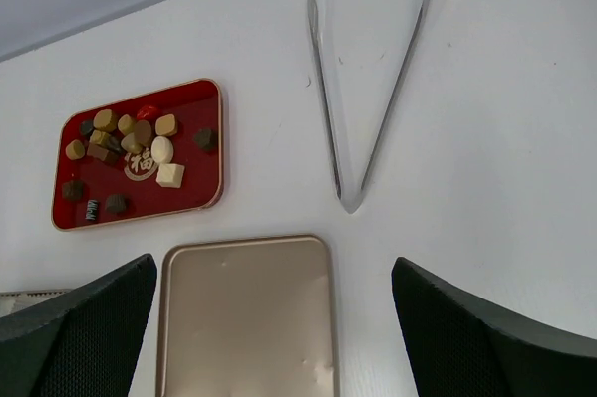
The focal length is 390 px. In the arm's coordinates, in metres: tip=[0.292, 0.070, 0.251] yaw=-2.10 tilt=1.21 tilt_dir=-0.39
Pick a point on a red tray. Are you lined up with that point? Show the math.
Red tray: at (194, 101)
Where the gripper would land if lowered vertically: (360, 314)
Offset right in the picture ≈ -0.187 m
Offset up in the picture ≈ 0.259 m
Picture right, in the arm's axes = (cos(yaw), sin(yaw)) = (cos(-2.10), sin(-2.10)) = (-0.505, -0.863)
Picture up, in the arm's axes = (-sin(yaw), cos(yaw)) = (0.863, -0.505)
Move = offset right × picture right + offset up × picture up = -0.187 × (-0.505, -0.863) + 0.259 × (0.863, -0.505) = (0.318, 0.031) m
Goal = tip + move = (0.292, 0.070) + (0.318, 0.031) = (0.610, 0.101) m
Length of the move = √(0.318² + 0.031²) = 0.320 m
Lined up (within 0.02 m)? 0.320 ≥ 0.02, so no
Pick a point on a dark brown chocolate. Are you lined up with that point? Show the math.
Dark brown chocolate: at (73, 188)
Where the gripper would land if lowered vertically: (360, 314)
Offset right in the picture ≈ -0.349 m
Offset up in the picture ≈ 0.159 m
Picture right, in the arm's axes = (cos(yaw), sin(yaw)) = (cos(-2.10), sin(-2.10)) = (-0.505, -0.863)
Picture up, in the arm's axes = (-sin(yaw), cos(yaw)) = (0.863, -0.505)
Move = offset right × picture right + offset up × picture up = -0.349 × (-0.505, -0.863) + 0.159 × (0.863, -0.505) = (0.313, 0.221) m
Goal = tip + move = (0.292, 0.070) + (0.313, 0.221) = (0.605, 0.291) m
Length of the move = √(0.313² + 0.221²) = 0.383 m
Lined up (within 0.02 m)? 0.383 ≥ 0.02, so no
